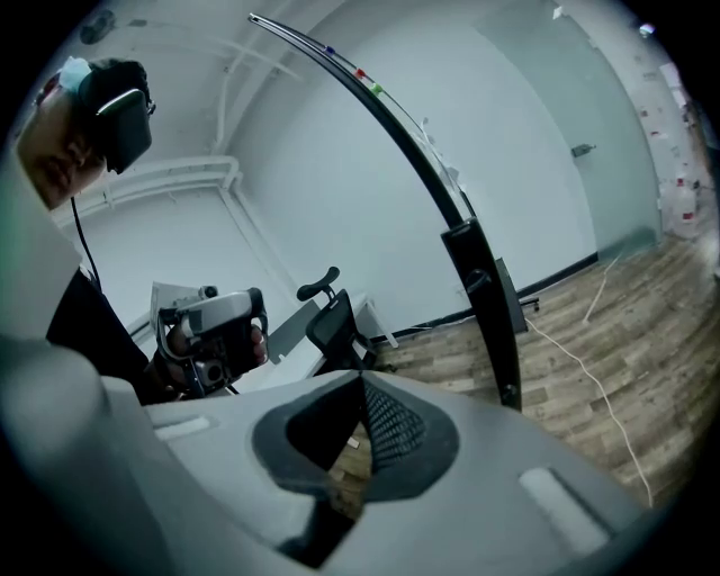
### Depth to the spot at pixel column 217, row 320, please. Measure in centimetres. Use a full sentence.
The depth of the spot at pixel column 217, row 320 is 12.4 cm.

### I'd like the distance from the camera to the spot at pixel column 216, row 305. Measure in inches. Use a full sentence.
Looking through the camera, the spot at pixel column 216, row 305 is about 4.9 in away.

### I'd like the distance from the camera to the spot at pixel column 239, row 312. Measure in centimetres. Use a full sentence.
The camera is separated from the spot at pixel column 239, row 312 by 13.1 cm.

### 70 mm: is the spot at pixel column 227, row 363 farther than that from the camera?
yep

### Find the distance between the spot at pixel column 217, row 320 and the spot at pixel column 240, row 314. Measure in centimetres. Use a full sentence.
Measured in 3D, the distance from the spot at pixel column 217, row 320 to the spot at pixel column 240, row 314 is 2.3 cm.

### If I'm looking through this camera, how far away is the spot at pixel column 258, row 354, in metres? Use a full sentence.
Along the camera's viewing axis, the spot at pixel column 258, row 354 is 0.169 m out.

